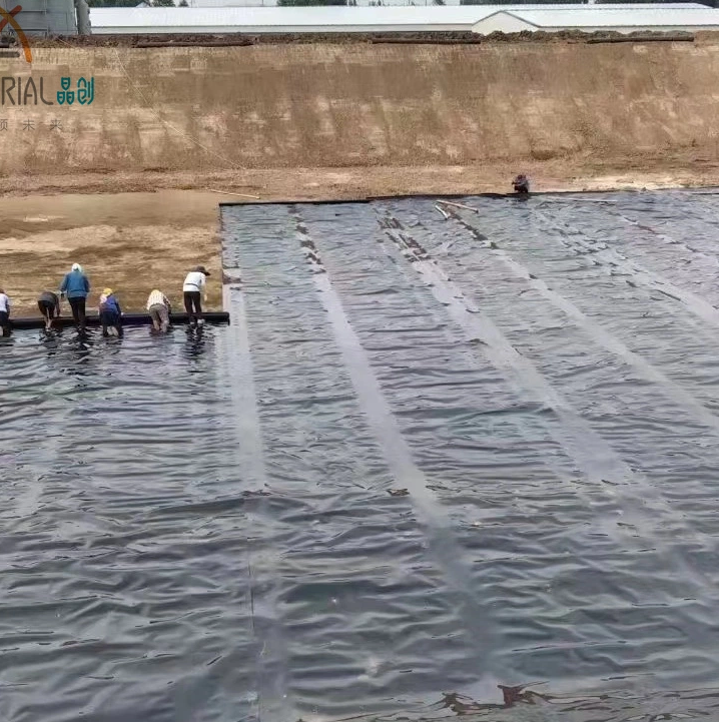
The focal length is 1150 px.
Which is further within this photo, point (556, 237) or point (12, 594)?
point (556, 237)

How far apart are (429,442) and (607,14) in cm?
6623

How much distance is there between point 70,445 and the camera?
15.9m

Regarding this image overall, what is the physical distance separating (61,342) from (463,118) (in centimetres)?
2915

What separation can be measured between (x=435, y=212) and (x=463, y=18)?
47333 millimetres

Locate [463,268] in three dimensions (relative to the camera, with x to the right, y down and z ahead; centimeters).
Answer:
(244, -216, 2712)

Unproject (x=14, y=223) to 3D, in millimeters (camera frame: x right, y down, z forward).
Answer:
(-9958, -3943, 33647)

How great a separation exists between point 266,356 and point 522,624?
10115mm

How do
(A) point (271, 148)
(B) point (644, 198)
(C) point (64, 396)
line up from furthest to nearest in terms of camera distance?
(A) point (271, 148) → (B) point (644, 198) → (C) point (64, 396)

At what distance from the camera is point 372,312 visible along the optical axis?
76.3ft

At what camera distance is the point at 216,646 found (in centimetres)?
1077

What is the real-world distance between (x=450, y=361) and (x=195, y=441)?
5461mm

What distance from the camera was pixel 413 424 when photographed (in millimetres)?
16636

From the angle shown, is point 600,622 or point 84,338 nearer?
point 600,622

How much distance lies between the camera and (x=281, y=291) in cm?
2530

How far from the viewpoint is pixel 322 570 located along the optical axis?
12.2m

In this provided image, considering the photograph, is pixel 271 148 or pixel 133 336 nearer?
pixel 133 336

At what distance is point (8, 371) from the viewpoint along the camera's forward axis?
19.5 m

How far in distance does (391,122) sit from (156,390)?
30.3 m

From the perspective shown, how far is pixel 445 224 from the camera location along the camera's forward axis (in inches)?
1290

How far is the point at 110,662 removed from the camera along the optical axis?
10.6 meters

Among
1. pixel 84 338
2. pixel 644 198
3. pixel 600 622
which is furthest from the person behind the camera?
pixel 644 198

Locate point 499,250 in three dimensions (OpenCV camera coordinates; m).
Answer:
(3.53, -2.77, 29.16)
